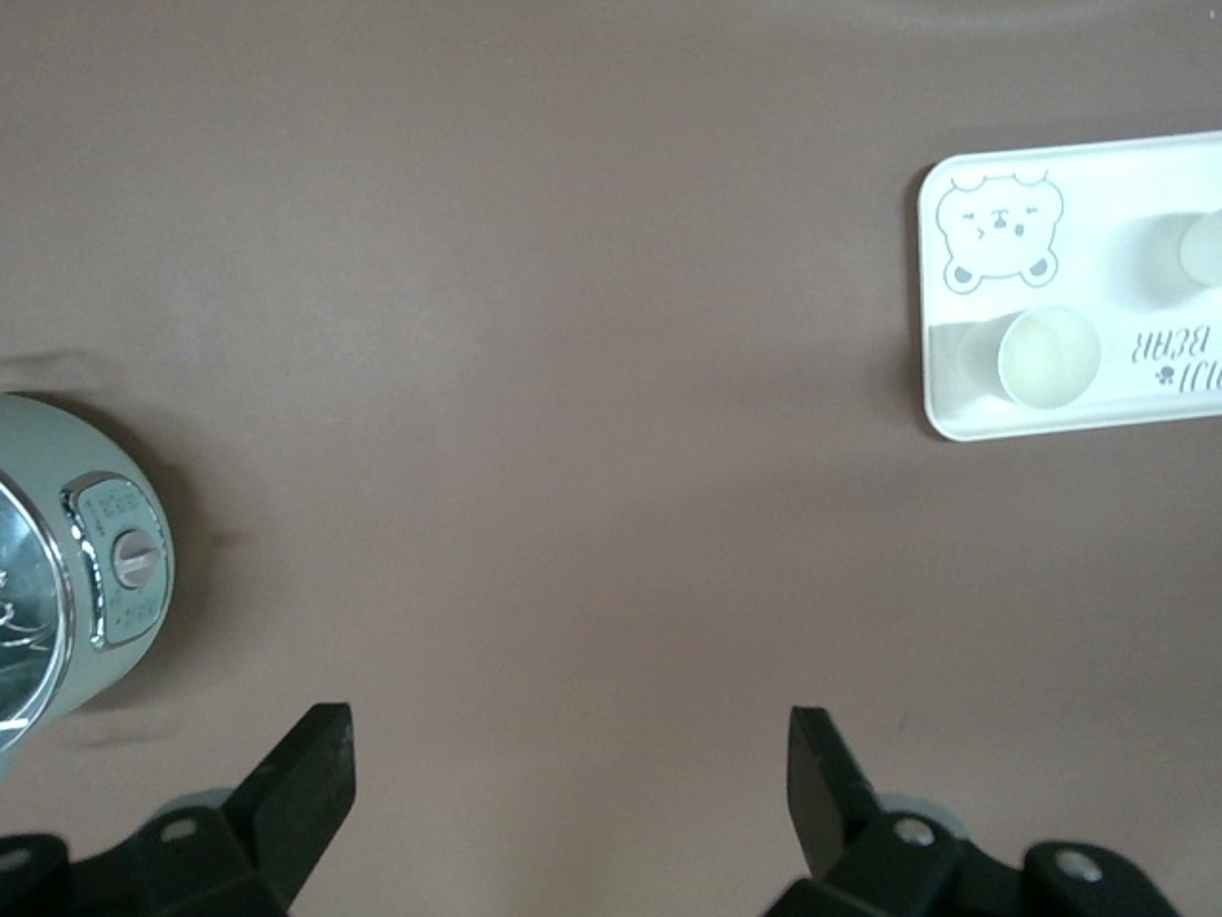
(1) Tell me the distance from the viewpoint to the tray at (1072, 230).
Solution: Approximately 23.0 inches.
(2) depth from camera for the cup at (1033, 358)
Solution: Its depth is about 21.4 inches.
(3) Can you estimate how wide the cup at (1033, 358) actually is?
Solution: roughly 2.8 inches
